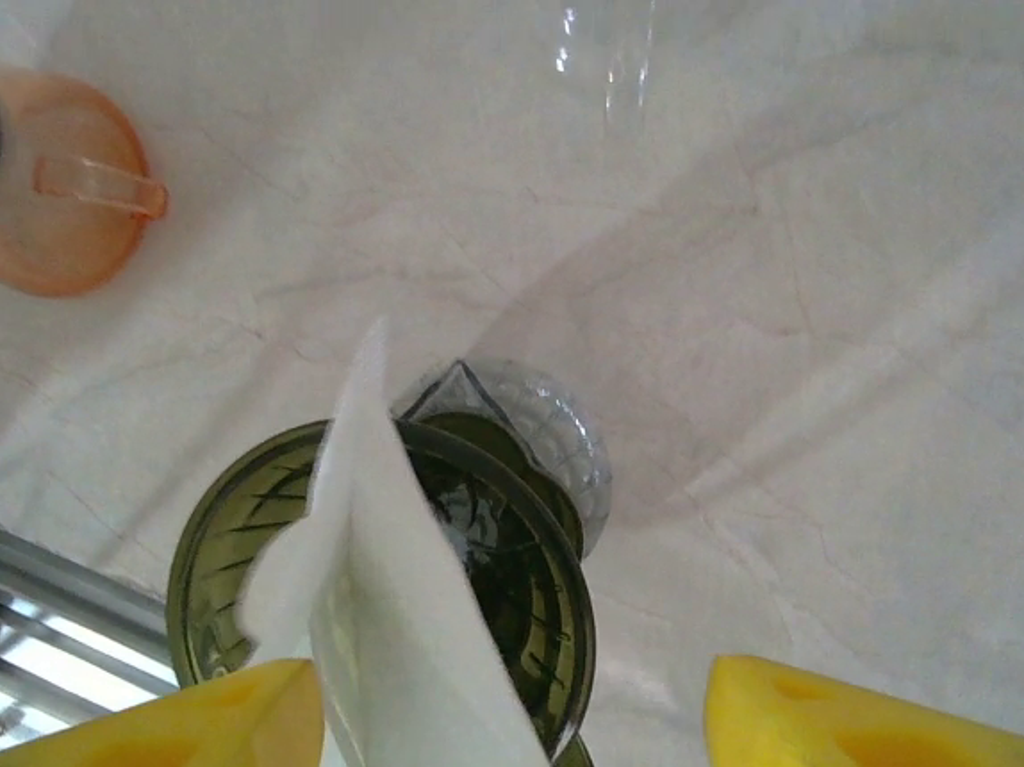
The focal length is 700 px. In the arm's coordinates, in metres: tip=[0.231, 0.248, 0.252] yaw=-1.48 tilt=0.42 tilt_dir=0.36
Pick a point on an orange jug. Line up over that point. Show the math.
Orange jug: at (49, 197)
Spot straight below the gripper: (542, 568)
Gap right in the image ≈ -0.202 m
Gap up in the image ≈ 0.121 m
Image right, in the arm's axes = (cos(yaw), sin(yaw)) = (cos(-1.48), sin(-1.48)) = (0.091, -0.996)
Image up, in the arm's axes = (-sin(yaw), cos(yaw)) = (0.996, 0.091)
Move = gap right × image right + gap up × image up = -0.202 × (0.091, -0.996) + 0.121 × (0.996, 0.091) = (0.102, 0.212) m
Goal = tip + move = (0.231, 0.248) + (0.102, 0.212) = (0.333, 0.460) m
Distance to move = √(0.102² + 0.212²) = 0.235 m
Lined up already (within 0.02 m)? 0.235 ≥ 0.02, so no
